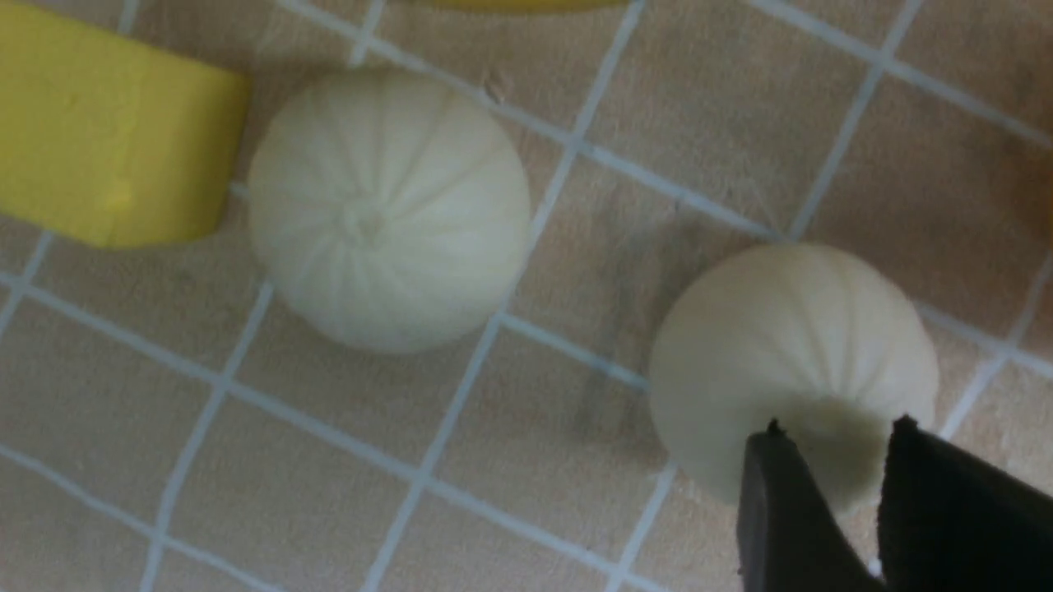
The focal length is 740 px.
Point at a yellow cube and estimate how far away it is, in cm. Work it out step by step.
Pixel: (108, 140)
Opposite edges: (69, 237), (133, 40)
Span in pixels = √((133 − 69)² + (237 − 40)²) = 207 px
True span ≈ 3.8 cm
Distance = focal length × true span / span in pixels = 740 × 3.8 / 207 = 13.6 cm
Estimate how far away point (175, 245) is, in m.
0.172
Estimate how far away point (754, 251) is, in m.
0.151
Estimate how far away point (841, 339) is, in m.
0.135
